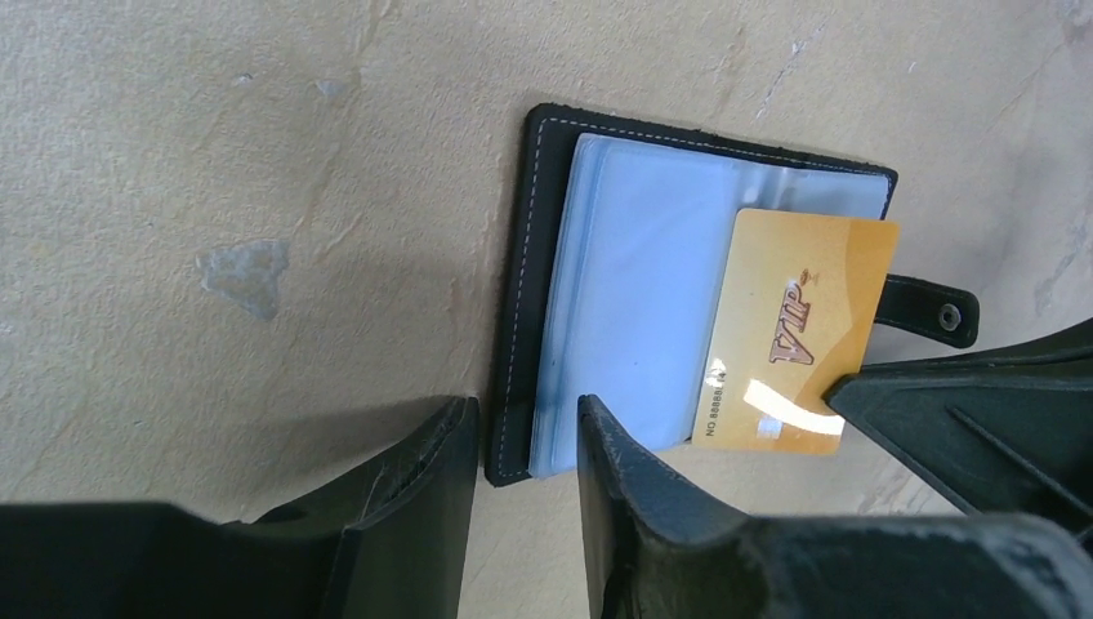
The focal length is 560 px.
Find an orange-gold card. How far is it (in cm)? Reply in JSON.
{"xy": [810, 261], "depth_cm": 17.6}
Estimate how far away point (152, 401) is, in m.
0.114
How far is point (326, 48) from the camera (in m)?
0.107
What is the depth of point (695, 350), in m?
0.177
